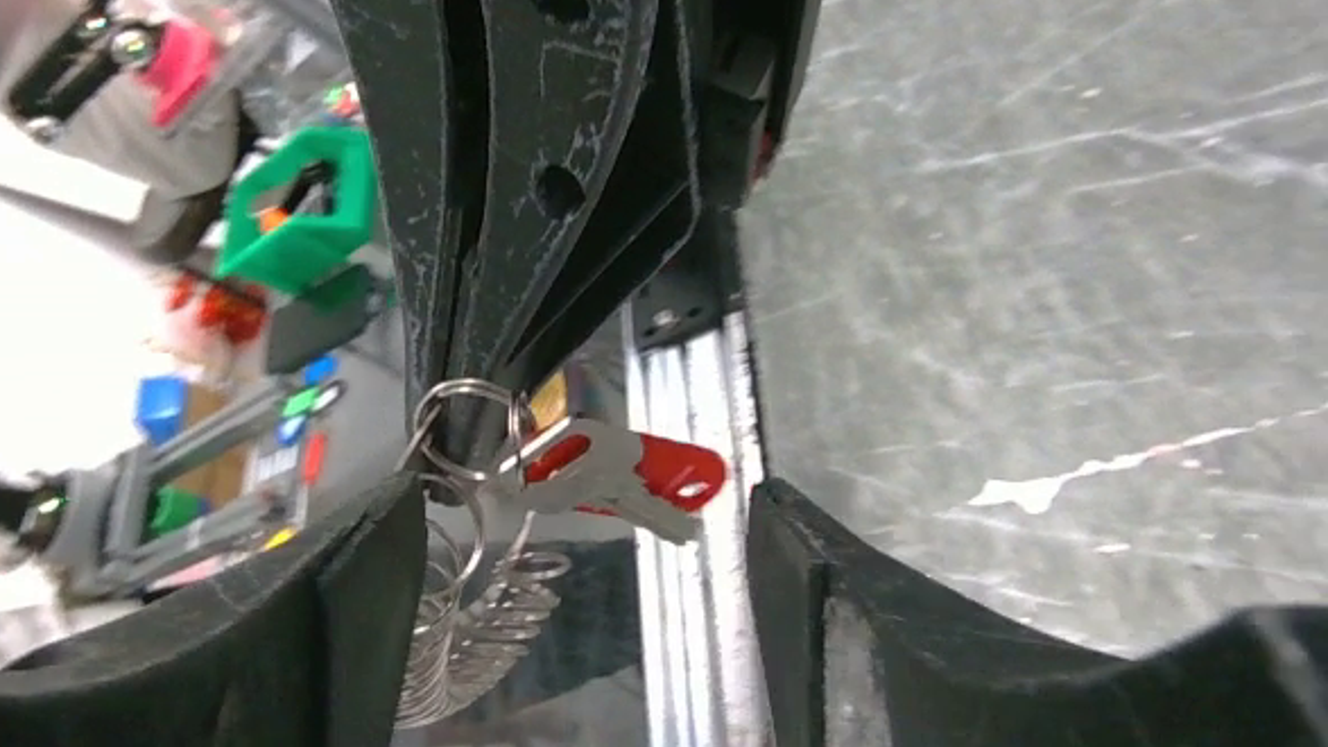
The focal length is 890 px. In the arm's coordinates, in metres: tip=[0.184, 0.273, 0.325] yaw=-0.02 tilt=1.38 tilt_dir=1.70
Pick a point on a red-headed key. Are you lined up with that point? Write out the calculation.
Red-headed key: at (645, 474)
Going straight down, the gripper lands at: (1074, 676)
Gap right in the image ~ -0.004 m
Gap up in the image ~ 0.008 m
Image right, in the arm's axes = (cos(yaw), sin(yaw)) = (cos(-0.02), sin(-0.02)) = (1.000, -0.020)
Image up, in the arm's axes = (-sin(yaw), cos(yaw)) = (0.020, 1.000)
Move = gap right * image right + gap up * image up = -0.004 * (1.000, -0.020) + 0.008 * (0.020, 1.000) = (-0.004, 0.008) m
New position = tip + move = (0.184, 0.273) + (-0.004, 0.008) = (0.180, 0.281) m
Length of the move = sqrt((-0.004)**2 + 0.008**2) = 0.009 m
Lined up (within 0.02 m)? 0.009 < 0.02, so yes
